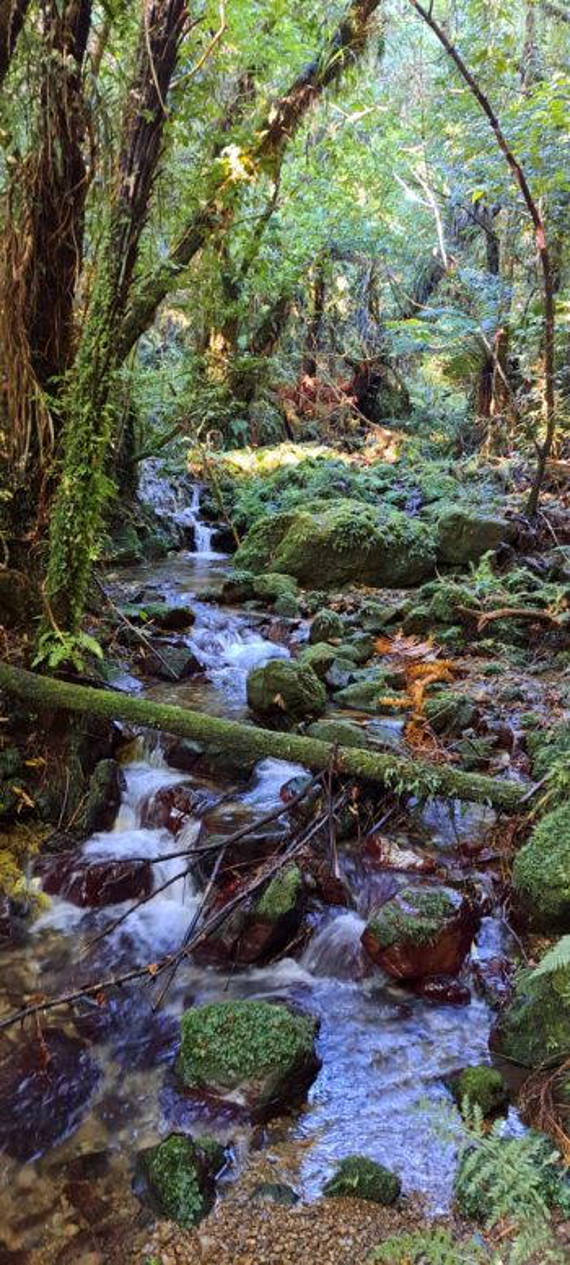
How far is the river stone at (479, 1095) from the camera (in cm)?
310.9
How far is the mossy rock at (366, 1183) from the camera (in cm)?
276.4
